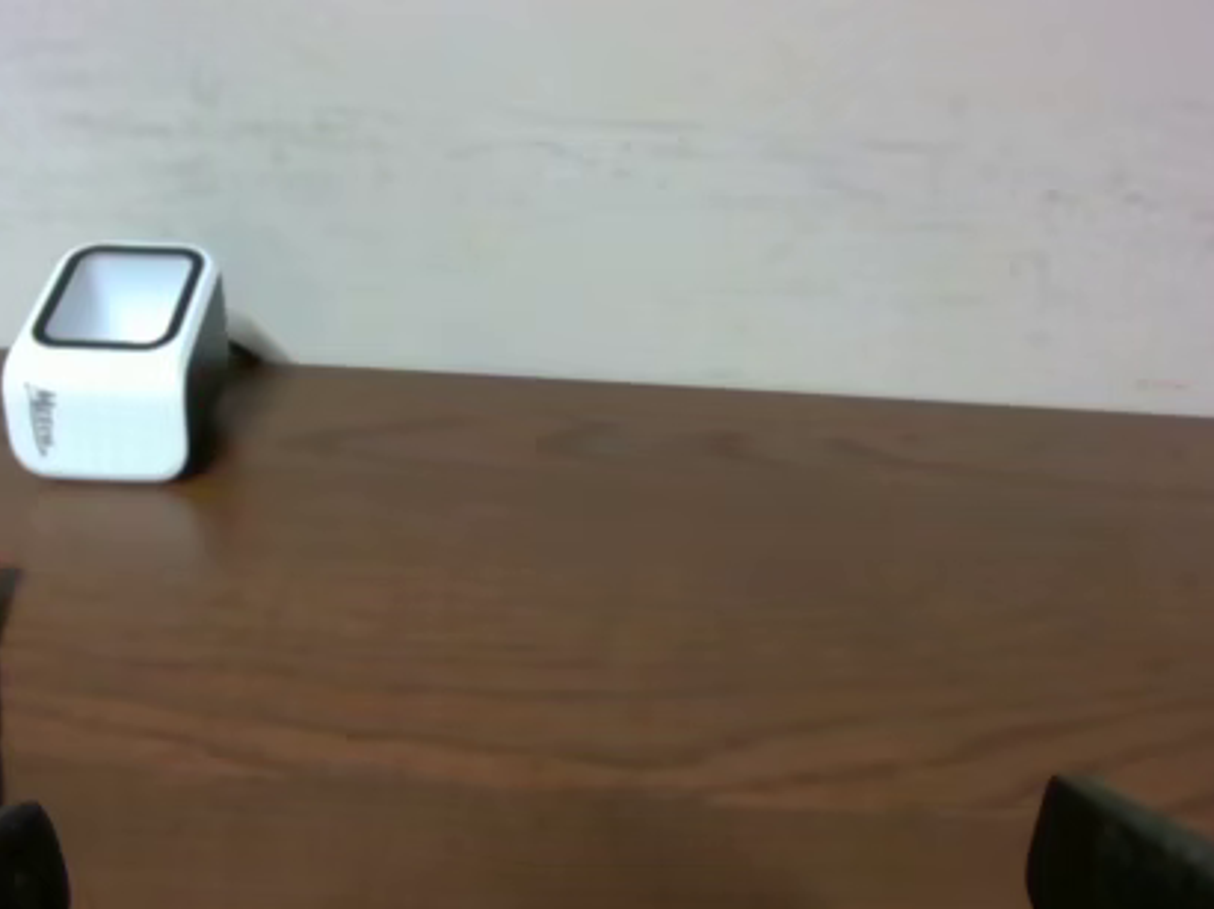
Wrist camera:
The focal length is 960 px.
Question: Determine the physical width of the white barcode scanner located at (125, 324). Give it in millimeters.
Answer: 87 mm, roughly.

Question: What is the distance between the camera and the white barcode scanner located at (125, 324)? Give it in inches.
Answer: The depth is 18.9 in.

